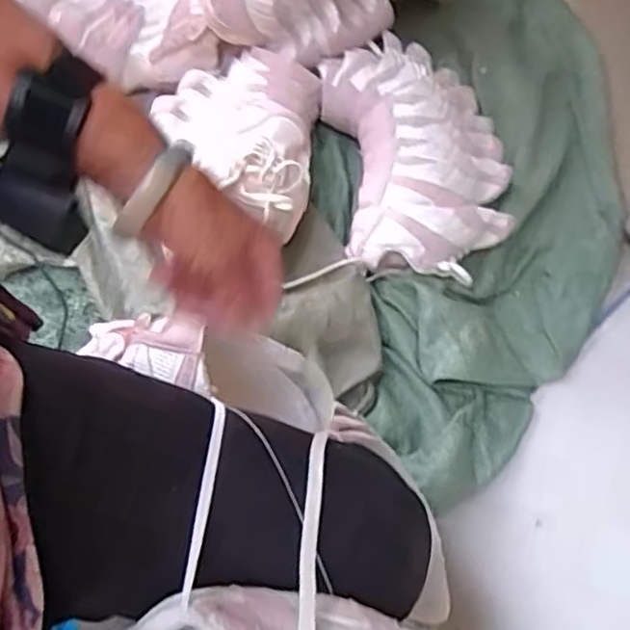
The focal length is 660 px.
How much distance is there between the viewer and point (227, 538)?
0.364 metres

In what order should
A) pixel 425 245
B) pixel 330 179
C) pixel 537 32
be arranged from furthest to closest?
pixel 537 32, pixel 330 179, pixel 425 245

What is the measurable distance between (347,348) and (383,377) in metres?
0.081

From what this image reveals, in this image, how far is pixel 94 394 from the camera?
0.417 m

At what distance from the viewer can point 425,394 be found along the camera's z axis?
81.9cm

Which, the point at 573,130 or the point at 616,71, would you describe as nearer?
the point at 573,130

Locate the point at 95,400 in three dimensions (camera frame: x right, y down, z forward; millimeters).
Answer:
(-138, 54, 416)

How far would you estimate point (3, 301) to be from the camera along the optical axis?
0.462m

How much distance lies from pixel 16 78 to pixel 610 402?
76.7 centimetres

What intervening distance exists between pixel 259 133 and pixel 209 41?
23.6 centimetres

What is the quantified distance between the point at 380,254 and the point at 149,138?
510mm

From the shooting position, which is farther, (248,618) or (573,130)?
(573,130)

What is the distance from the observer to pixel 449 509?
0.726m

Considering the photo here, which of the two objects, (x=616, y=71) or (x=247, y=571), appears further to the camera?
(x=616, y=71)

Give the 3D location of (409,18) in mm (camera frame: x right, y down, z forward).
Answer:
(168, -525, 1169)

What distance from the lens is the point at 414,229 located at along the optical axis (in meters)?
0.814

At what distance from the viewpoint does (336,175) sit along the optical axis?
3.256ft

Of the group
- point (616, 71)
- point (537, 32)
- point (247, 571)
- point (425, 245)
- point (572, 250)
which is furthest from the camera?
point (616, 71)

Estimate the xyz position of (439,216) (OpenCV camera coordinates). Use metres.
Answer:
(0.154, -0.122, 0.814)

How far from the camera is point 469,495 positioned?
2.424 feet

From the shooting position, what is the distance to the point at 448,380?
0.787m

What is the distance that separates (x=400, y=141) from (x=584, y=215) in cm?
29.4

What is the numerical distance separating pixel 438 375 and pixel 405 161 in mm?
285
